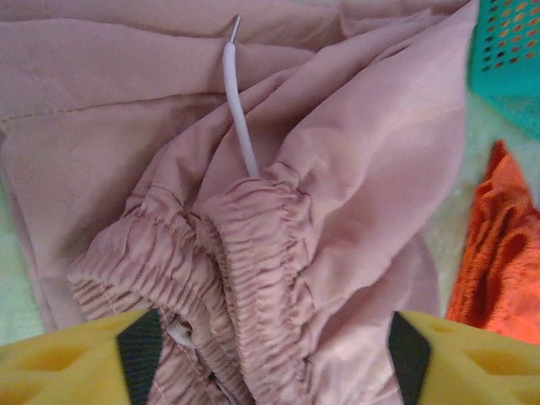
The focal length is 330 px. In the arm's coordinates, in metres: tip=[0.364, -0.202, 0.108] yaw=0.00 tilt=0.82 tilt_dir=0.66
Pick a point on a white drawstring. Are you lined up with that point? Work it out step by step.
White drawstring: at (229, 54)
Where the gripper would land if lowered vertically: (188, 268)
Offset right in the image: about 0.036 m
Offset up in the image: about 0.104 m
Image right, in the arm's axes = (cos(yaw), sin(yaw)) = (cos(0.00), sin(0.00)) = (1.000, 0.000)
Image up, in the arm's axes = (-sin(yaw), cos(yaw)) = (0.000, 1.000)
Move = offset right * image right + offset up * image up = 0.036 * (1.000, 0.000) + 0.104 * (0.000, 1.000) = (0.036, 0.104) m
Goal = tip + move = (0.364, -0.202) + (0.036, 0.104) = (0.400, -0.098) m
Length of the move = sqrt(0.036^2 + 0.104^2) = 0.110 m
Lined up (within 0.02 m)? 0.110 >= 0.02, so no
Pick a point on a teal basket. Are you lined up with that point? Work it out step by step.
Teal basket: at (504, 50)
Where the gripper would land if lowered vertically: (188, 268)
Offset right in the image: about 0.335 m
Offset up in the image: about 0.172 m
Image right, in the arm's axes = (cos(yaw), sin(yaw)) = (cos(0.00), sin(0.00)) = (1.000, 0.000)
Image up, in the arm's axes = (-sin(yaw), cos(yaw)) = (0.000, 1.000)
Move = offset right * image right + offset up * image up = 0.335 * (1.000, 0.000) + 0.172 * (0.000, 1.000) = (0.335, 0.172) m
Goal = tip + move = (0.364, -0.202) + (0.335, 0.172) = (0.699, -0.030) m
Length of the move = sqrt(0.335^2 + 0.172^2) = 0.377 m
Lined up (within 0.02 m)? 0.377 >= 0.02, so no
